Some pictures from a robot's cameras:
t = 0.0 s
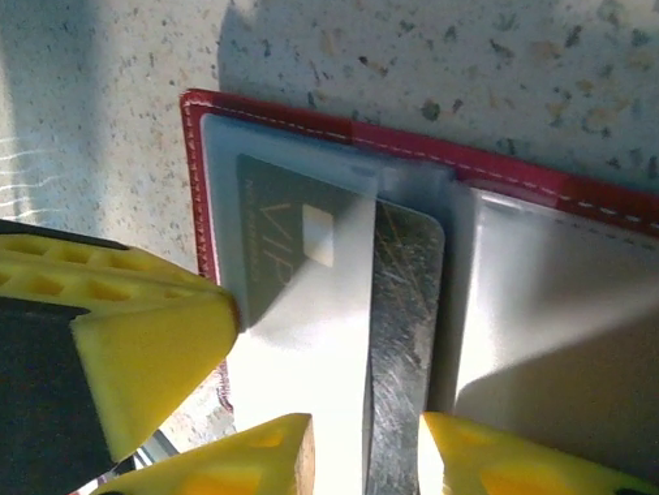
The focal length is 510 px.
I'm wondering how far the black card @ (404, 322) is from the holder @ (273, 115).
roughly 0.055 m
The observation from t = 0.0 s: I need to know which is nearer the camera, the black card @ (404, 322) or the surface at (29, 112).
the black card @ (404, 322)
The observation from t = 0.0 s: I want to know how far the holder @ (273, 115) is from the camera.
roughly 0.113 m
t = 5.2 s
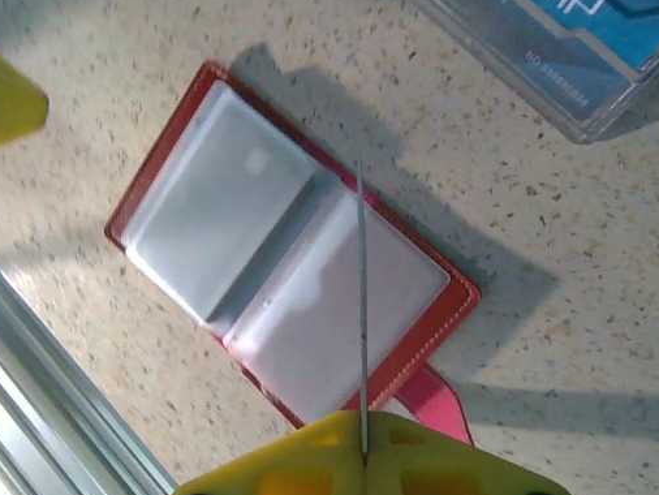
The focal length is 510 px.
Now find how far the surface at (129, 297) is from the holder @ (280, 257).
roughly 0.096 m
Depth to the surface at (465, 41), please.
roughly 0.194 m
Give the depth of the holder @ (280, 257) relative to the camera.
roughly 0.223 m
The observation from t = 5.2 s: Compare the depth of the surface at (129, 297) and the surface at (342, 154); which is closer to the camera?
the surface at (342, 154)
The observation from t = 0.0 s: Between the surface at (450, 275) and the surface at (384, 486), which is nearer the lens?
the surface at (450, 275)
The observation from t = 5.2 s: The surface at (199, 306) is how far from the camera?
roughly 0.239 m
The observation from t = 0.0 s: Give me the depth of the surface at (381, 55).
roughly 0.089 m
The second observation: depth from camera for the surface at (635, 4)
roughly 0.142 m
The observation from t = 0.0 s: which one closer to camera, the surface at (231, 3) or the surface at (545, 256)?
the surface at (545, 256)
